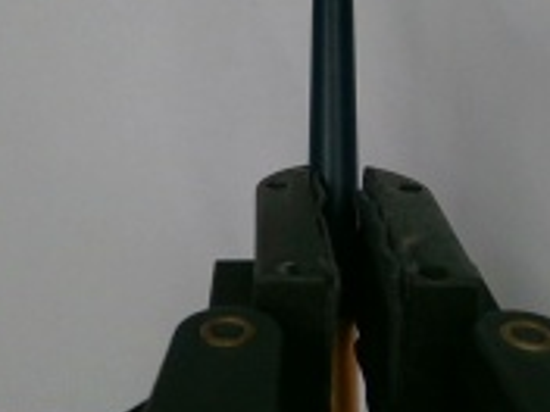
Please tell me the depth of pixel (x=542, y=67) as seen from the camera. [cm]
I'd estimate 17.4 cm.
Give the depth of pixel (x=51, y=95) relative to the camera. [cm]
The camera is 18.9 cm from pixel (x=51, y=95).
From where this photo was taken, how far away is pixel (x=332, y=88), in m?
0.101 m or so.
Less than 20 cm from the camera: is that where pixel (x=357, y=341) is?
yes
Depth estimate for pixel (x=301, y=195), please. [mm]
The camera is 94 mm from pixel (x=301, y=195).
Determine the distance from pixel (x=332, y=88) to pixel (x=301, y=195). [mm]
18 mm
